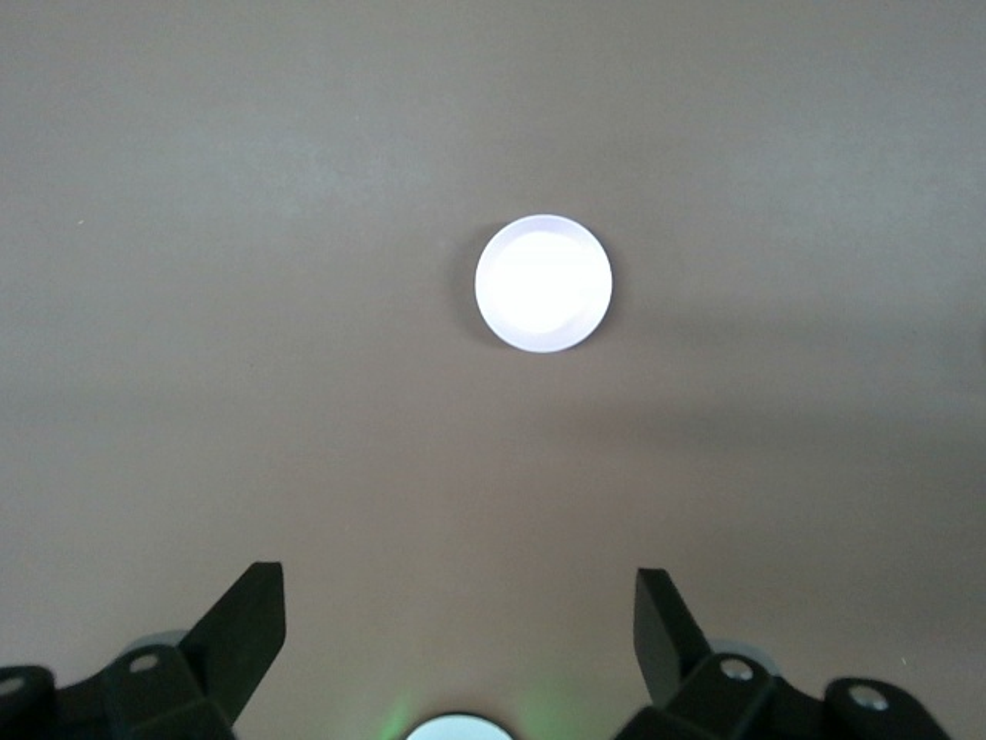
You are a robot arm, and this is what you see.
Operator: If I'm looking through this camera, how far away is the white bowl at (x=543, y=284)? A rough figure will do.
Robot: 56 cm or so.
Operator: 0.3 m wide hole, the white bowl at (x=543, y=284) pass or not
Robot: Yes
